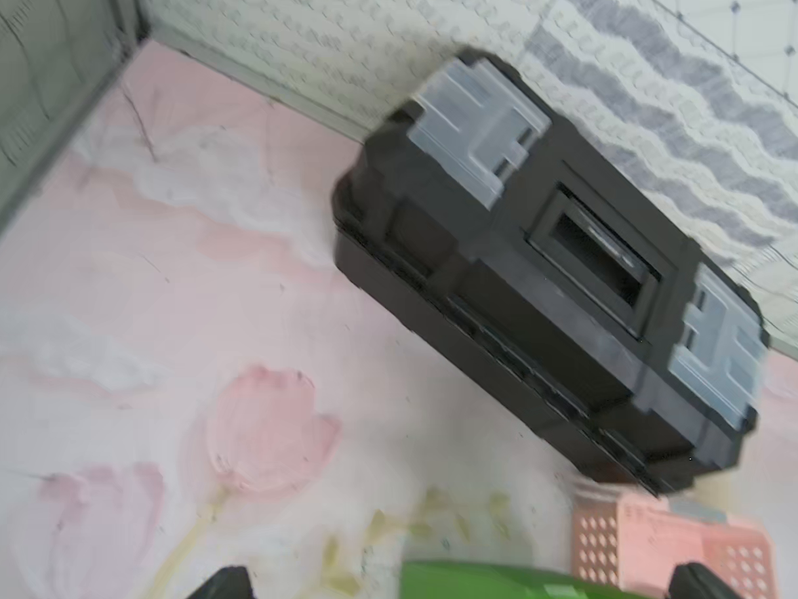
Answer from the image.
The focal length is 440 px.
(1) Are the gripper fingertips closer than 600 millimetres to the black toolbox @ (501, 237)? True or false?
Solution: True.
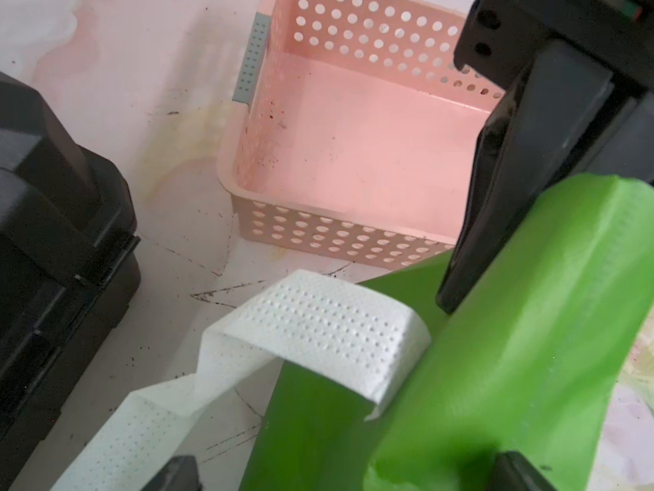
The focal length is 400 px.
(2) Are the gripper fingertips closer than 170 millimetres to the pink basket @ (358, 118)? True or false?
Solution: False.
